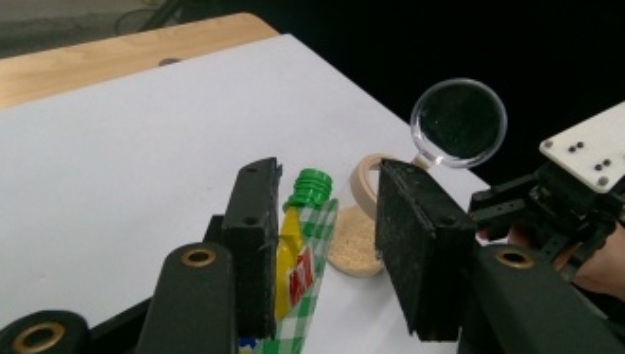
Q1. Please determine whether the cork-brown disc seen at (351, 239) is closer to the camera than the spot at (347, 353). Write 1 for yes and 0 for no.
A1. 0

